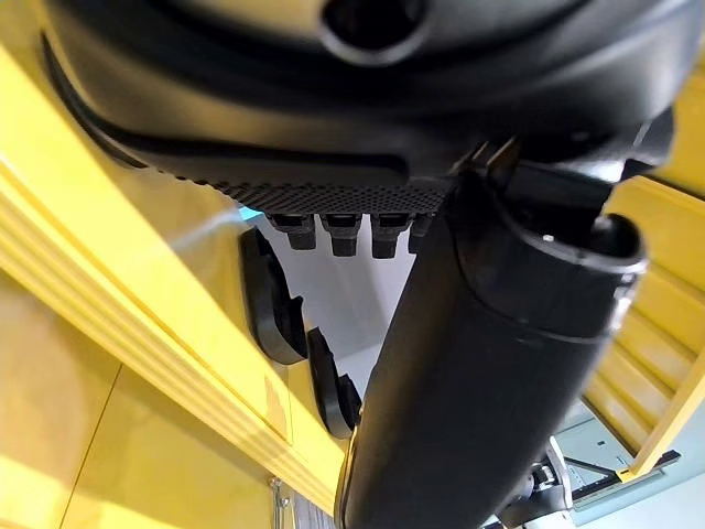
depth to pixel column 583, row 366 = 6.2 centimeters
pixel column 487, row 475 camera depth = 7.4 centimeters
pixel column 371, row 482 range from camera = 8.7 centimeters
